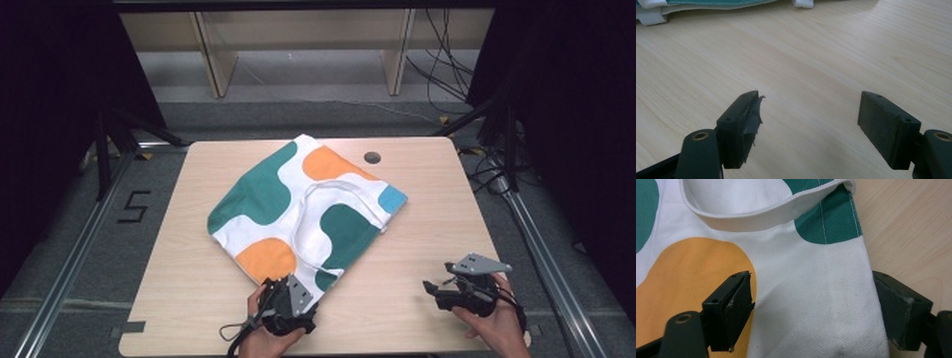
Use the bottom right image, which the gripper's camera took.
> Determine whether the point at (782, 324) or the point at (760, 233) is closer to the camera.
The point at (782, 324).
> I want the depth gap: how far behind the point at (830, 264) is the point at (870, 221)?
Around 4.2 cm, I think.
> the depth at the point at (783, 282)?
Roughly 11.0 cm.
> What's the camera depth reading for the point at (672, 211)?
Its depth is about 18.2 cm.
